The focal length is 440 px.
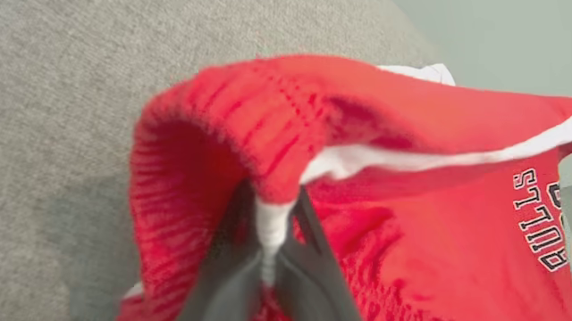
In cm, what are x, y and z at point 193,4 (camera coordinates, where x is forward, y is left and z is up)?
(16.5, 3.5, 6.0)

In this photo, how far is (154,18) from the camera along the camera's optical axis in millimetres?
148

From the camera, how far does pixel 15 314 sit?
91 millimetres

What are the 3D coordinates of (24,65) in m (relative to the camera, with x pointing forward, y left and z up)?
(0.109, 0.068, 0.025)

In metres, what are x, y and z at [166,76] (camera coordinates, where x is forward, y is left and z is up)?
(0.142, 0.039, 0.028)

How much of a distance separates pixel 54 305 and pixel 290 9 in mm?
171

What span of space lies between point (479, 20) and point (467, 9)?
0.03 meters

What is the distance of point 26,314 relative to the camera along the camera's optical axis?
9.2 centimetres

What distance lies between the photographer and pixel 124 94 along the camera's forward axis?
12.9 cm

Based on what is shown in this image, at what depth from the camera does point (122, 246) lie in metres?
0.11

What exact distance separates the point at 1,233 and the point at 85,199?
0.02 metres

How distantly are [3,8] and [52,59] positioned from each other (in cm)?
1.8

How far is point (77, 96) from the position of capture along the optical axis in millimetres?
117

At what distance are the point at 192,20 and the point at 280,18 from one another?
0.190ft

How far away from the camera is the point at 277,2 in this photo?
8.24 inches

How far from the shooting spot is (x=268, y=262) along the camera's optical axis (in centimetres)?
8.1

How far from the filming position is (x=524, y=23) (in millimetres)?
767
